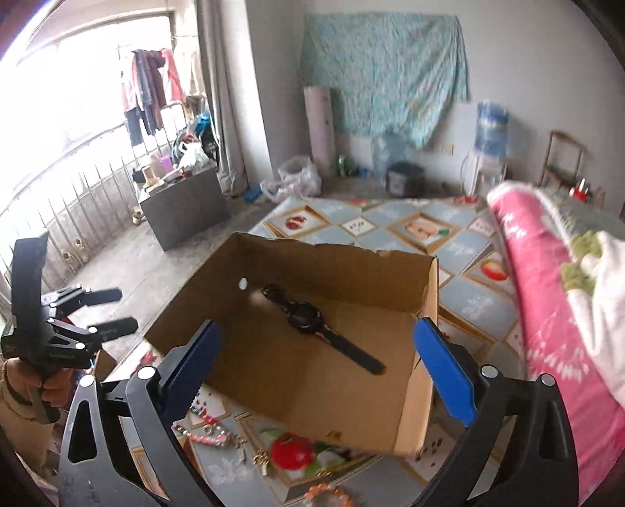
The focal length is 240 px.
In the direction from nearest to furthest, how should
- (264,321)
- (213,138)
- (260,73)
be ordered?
(264,321)
(260,73)
(213,138)

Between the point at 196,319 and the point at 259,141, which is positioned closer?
the point at 196,319

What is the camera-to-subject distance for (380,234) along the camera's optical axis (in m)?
0.484

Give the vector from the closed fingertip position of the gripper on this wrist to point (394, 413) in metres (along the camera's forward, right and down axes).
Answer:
(0.089, 0.084, 0.141)

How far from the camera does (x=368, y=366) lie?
269 mm

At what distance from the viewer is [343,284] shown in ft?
1.112

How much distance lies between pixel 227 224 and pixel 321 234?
118.7 centimetres

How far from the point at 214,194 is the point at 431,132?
156.5 cm

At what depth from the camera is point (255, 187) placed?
5.855 feet

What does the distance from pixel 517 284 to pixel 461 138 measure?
5.046 ft

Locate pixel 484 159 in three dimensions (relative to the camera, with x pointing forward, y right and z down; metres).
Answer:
(1.215, 1.092, -0.636)

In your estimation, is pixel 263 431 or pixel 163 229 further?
pixel 163 229

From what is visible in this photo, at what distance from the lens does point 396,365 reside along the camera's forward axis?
265mm

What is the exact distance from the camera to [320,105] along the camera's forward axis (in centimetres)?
150.8

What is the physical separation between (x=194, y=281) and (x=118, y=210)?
227.6 centimetres

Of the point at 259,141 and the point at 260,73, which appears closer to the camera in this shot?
the point at 260,73

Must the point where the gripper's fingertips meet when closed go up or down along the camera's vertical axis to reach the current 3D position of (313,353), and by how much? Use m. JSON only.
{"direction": "down", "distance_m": 0.090}

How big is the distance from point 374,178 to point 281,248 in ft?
5.471

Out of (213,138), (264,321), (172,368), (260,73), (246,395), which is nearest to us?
(172,368)

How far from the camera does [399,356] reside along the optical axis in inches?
10.77

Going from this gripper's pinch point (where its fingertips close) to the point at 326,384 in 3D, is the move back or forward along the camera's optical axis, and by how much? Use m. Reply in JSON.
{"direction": "forward", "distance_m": 0.129}

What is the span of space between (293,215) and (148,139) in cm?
223.5

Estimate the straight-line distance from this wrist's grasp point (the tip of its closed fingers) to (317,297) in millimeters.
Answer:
238

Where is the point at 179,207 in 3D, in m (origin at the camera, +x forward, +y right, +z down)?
(1.285, -0.867, -0.301)

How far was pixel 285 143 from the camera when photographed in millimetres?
1679

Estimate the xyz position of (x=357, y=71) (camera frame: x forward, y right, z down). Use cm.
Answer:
(137.2, 28.3, -136.5)

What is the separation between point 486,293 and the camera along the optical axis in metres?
0.309
